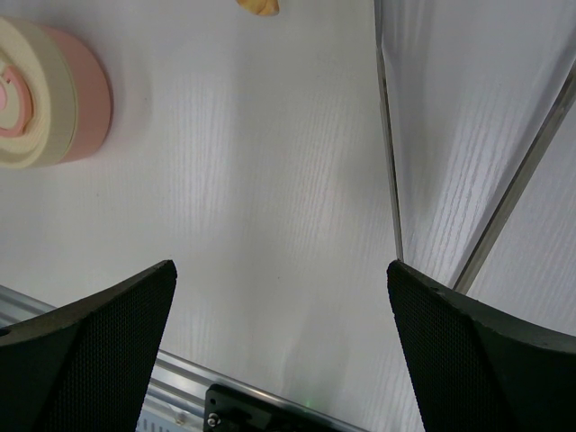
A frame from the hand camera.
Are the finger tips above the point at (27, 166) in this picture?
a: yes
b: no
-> b
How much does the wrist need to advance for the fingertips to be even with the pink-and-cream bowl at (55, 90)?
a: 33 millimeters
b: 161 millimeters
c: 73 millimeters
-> b
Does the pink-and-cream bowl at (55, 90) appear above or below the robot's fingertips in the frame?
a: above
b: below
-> a
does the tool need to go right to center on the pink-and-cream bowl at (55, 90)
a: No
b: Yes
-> a
